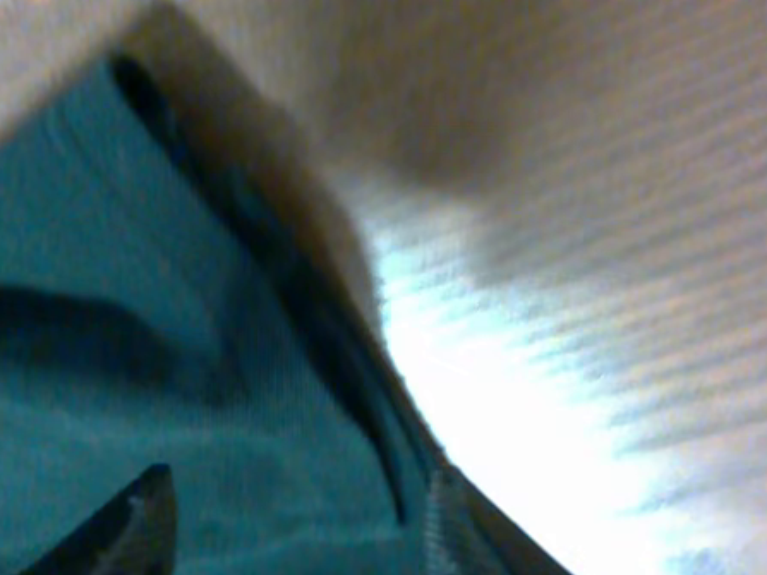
Along the tool's pointing axis, how far past the tip is the garment at pixel (66, 344)? A rough figure will do.
around 55 mm
Before approaching the garment at pixel (66, 344), how far must I move horizontally and vertically to be lined up? A rough figure will do.
left by 62 mm, up by 2 mm
